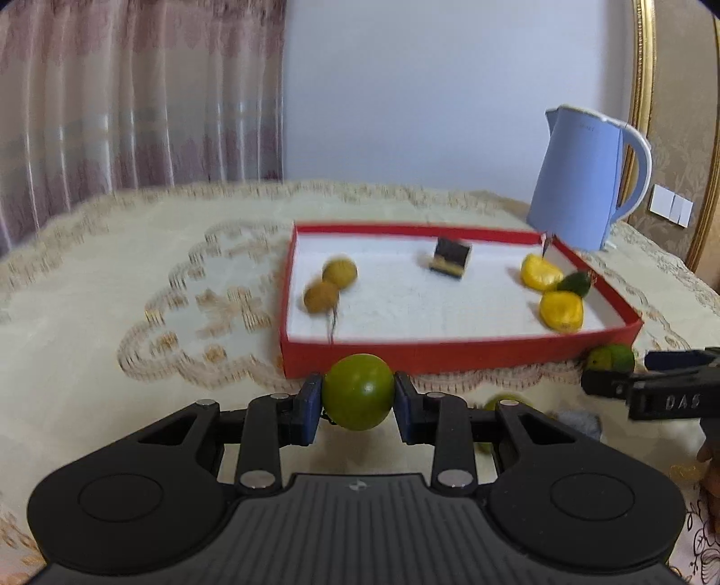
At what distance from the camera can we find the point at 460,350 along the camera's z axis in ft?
0.663

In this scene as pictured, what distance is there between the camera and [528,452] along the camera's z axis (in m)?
0.065

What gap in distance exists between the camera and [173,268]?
0.313 m

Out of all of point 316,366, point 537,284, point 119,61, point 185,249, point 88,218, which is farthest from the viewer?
point 119,61

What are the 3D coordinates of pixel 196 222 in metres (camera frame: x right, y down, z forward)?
(-0.222, -0.105, 0.420)

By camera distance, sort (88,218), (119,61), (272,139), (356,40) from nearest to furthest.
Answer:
(88,218), (119,61), (356,40), (272,139)

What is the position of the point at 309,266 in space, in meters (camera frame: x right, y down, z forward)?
(-0.046, -0.032, 0.324)

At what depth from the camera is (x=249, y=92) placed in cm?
103.7

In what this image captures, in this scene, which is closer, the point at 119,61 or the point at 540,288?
the point at 540,288

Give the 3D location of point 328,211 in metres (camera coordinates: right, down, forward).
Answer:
(-0.043, -0.126, 0.476)

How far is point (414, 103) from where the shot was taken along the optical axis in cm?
106.4

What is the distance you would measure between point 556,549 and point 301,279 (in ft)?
0.944

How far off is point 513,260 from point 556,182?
0.689 feet

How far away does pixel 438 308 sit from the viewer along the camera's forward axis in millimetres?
282

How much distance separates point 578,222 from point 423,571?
56.5 cm

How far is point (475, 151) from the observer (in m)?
1.110

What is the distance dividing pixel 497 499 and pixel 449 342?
0.148 metres

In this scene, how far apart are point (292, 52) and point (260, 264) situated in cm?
117.0

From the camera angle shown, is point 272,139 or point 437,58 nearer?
point 437,58

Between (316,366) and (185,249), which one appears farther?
(185,249)

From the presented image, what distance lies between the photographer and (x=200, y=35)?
698 millimetres

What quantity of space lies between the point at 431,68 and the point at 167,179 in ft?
3.148

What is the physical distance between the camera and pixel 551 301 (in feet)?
0.895
